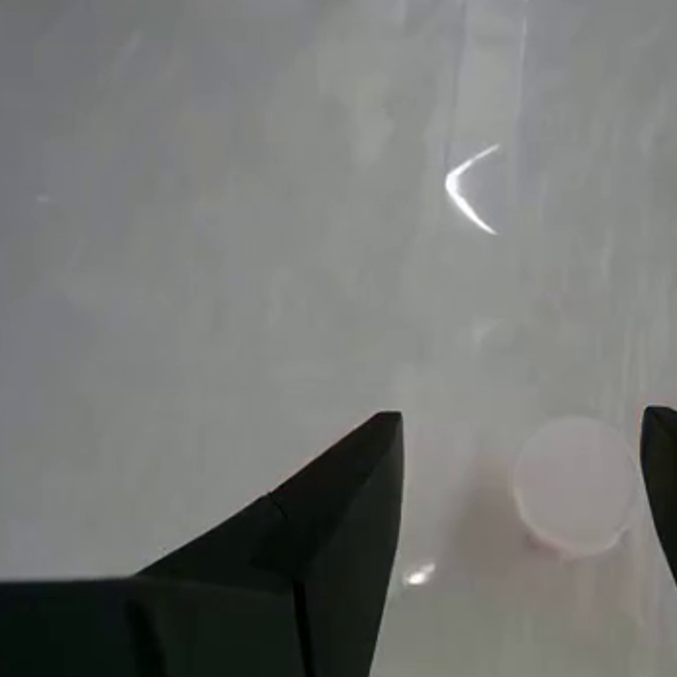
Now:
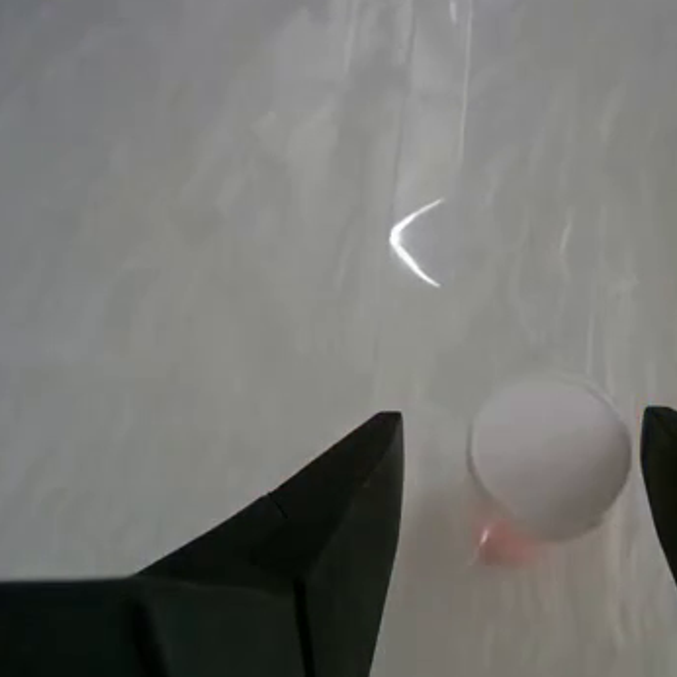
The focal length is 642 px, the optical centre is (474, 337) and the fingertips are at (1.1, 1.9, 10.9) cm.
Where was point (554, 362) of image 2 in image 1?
[591, 365]
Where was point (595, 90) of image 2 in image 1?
[646, 94]
